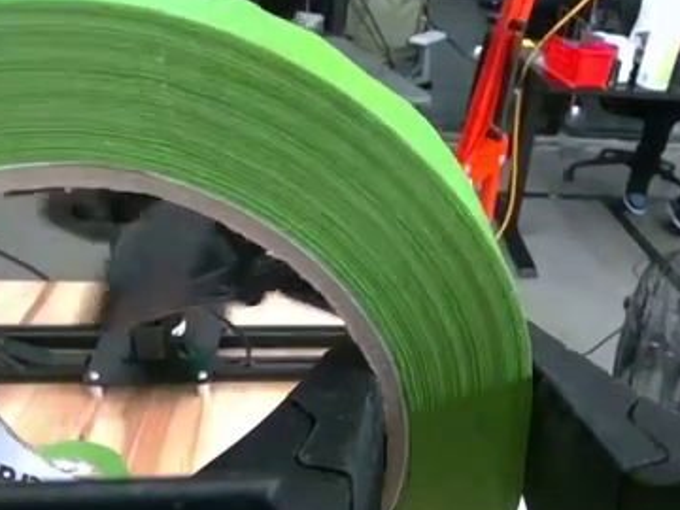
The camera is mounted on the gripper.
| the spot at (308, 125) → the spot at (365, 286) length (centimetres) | 2 |
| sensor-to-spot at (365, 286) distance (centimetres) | 8 |
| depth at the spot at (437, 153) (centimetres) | 8 |
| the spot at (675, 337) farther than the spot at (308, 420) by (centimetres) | 154 |
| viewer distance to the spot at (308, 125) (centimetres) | 7 |
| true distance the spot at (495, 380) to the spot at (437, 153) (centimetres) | 3 |
